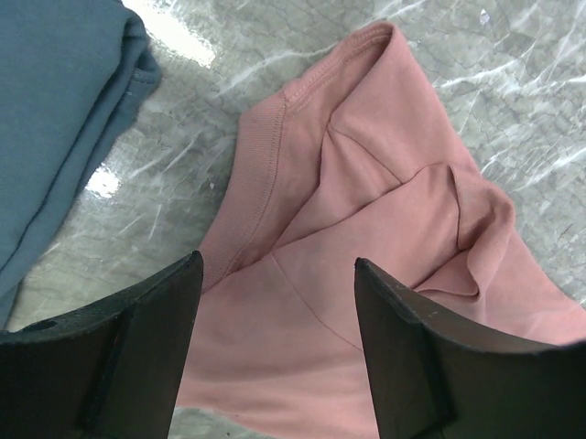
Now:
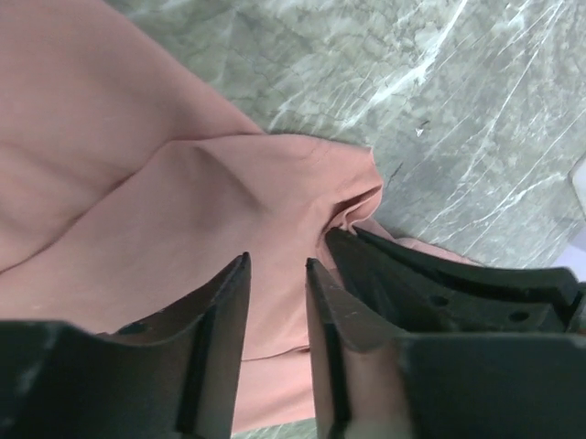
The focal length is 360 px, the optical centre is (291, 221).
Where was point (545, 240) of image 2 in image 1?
out of view
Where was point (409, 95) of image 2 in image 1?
[584, 165]
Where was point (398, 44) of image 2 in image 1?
[580, 124]
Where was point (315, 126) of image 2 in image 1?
[511, 177]
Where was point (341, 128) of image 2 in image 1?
[528, 182]
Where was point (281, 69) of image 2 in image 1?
[497, 131]
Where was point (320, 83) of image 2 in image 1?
[520, 145]
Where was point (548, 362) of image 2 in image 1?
on the gripper
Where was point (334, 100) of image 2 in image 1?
[527, 159]
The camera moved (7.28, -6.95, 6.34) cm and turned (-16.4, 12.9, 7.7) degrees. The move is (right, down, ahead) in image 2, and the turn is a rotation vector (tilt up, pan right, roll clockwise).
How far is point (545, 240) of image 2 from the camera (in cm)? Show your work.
In image 1: out of view, so can't triangulate
Depth by eye ≈ 55.1 cm
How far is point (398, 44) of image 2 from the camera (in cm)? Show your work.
In image 1: (580, 124)
Lens distortion: small
Corrected for the turn = (580, 124) rotated by (16.4, -12.9, -7.7) degrees = (472, -10)
Disparity in x = 472 − 398 = 74 px
Pixels from centre = 472 − 291 = 181 px
Depth = (focal length × move right − pixels from centre × move ahead) / disparity = (360 × 7.28 − 181 × 6.34) / 74 = (2620.8 − 1147.54) / 74 = 1473.26 / 74 = 19.9 cm
